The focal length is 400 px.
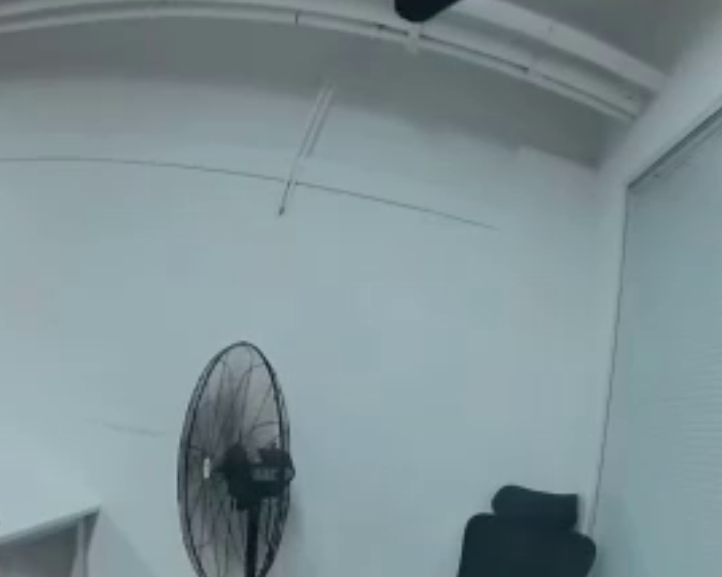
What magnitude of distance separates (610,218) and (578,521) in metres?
1.28

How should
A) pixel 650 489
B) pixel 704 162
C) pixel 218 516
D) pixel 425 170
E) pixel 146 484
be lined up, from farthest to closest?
pixel 425 170, pixel 146 484, pixel 218 516, pixel 704 162, pixel 650 489

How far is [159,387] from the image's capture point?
1655 millimetres

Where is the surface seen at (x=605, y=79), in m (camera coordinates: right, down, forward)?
(0.912, -0.934, 1.474)

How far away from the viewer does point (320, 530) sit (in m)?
1.42

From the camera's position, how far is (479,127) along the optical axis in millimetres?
1905

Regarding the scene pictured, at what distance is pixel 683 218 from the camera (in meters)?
1.05

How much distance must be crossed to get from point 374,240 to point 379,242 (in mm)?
25

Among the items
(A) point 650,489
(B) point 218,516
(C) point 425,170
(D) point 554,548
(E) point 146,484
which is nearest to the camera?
(A) point 650,489

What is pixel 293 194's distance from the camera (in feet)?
6.07

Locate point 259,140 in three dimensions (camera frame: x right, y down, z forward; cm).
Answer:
(-47.1, -66.3, 195.9)

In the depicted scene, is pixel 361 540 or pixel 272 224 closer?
pixel 361 540

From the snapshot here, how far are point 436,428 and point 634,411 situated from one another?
2.488 ft

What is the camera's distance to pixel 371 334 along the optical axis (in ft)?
5.36

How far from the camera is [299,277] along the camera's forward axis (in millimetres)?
1733

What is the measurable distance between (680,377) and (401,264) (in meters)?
1.14

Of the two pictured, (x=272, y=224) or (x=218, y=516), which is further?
(x=272, y=224)

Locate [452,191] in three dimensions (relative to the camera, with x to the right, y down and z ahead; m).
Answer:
(0.377, -0.430, 1.797)

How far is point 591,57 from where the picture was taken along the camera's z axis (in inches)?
54.36

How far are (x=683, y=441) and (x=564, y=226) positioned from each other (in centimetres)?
115.1

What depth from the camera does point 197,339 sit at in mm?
1699

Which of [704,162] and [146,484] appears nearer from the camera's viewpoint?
[704,162]

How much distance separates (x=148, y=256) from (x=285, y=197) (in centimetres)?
62.8
